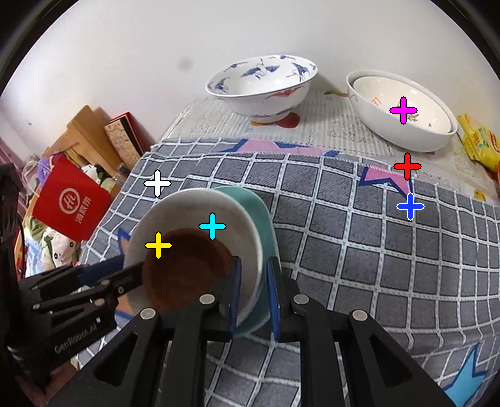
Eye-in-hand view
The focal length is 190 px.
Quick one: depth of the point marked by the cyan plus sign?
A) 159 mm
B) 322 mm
A)
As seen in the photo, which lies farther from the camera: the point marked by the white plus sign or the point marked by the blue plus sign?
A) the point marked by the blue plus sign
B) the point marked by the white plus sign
B)
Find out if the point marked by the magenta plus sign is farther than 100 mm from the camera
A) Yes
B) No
A)
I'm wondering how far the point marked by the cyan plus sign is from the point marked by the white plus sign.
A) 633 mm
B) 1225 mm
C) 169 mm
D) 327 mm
C)
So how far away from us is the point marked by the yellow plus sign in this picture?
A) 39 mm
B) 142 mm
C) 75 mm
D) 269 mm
B)
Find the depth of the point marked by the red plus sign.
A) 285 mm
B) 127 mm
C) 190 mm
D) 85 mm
C)
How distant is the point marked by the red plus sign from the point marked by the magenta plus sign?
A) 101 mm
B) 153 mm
B)
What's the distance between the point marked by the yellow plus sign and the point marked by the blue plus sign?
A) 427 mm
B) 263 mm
B)
